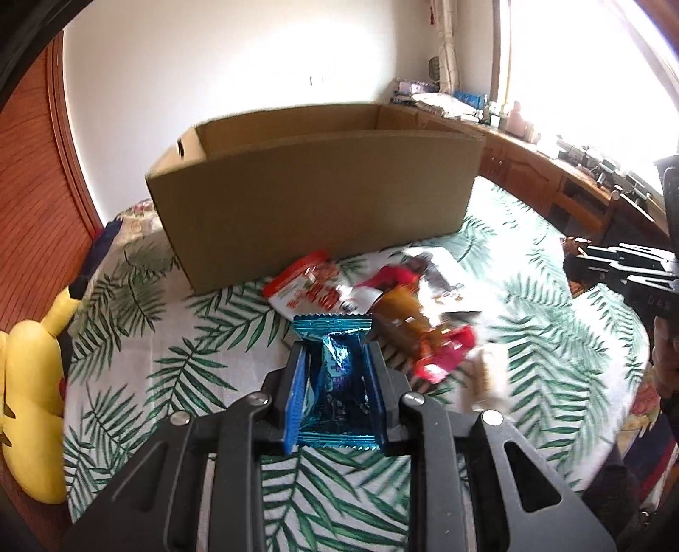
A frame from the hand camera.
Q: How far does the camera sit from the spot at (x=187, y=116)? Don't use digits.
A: One thousand three hundred six millimetres.
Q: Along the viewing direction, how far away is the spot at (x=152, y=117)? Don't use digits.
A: One thousand one hundred seventy-seven millimetres.
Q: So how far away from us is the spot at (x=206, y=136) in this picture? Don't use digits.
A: Three hundred five millimetres.
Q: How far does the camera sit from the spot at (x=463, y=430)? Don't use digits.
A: Sixty-five millimetres.
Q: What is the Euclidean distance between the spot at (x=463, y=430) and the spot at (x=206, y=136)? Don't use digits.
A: Four hundred twenty-two millimetres.
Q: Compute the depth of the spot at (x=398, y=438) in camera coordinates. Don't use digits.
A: Sixty-five millimetres.
